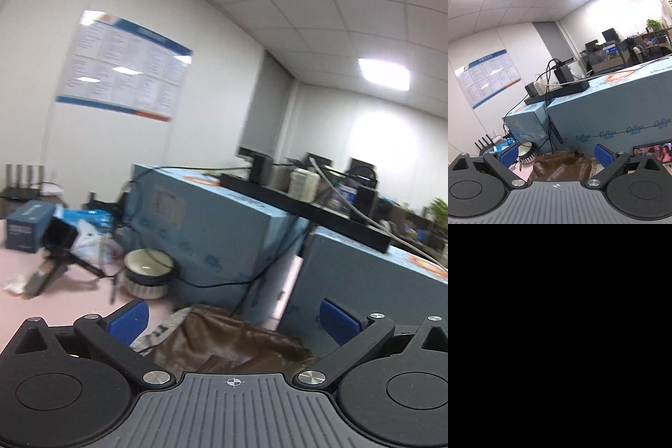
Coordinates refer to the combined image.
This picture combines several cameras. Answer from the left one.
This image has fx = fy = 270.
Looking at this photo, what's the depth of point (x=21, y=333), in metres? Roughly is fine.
Roughly 0.07 m.
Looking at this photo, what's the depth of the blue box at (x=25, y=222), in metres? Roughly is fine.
Roughly 0.57 m.
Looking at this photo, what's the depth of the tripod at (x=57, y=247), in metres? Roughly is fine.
Roughly 0.47 m.
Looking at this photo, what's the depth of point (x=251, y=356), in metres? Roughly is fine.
Roughly 0.38 m.
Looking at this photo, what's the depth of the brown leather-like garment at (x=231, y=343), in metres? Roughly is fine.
Roughly 0.40 m.
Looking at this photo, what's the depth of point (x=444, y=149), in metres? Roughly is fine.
Roughly 2.58 m.
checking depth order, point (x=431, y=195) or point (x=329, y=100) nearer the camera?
Point (x=431, y=195), it seems.
